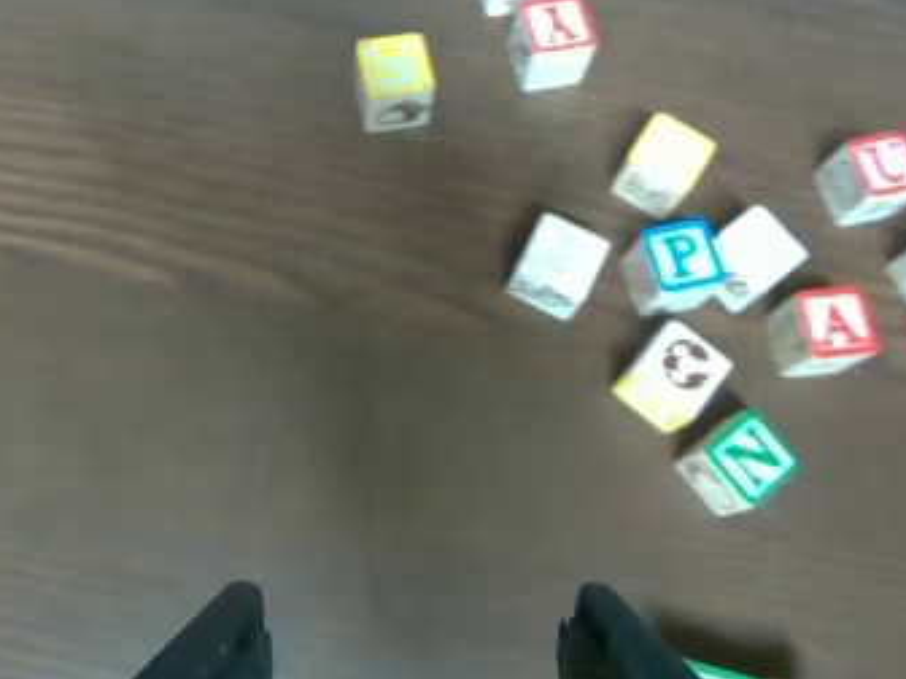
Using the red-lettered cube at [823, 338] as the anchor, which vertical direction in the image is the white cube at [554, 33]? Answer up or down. up
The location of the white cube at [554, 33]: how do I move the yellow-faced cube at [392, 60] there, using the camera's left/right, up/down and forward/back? right: 7.3cm, up: 1.6cm, forward: 1.3cm
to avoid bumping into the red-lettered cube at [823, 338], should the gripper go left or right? left
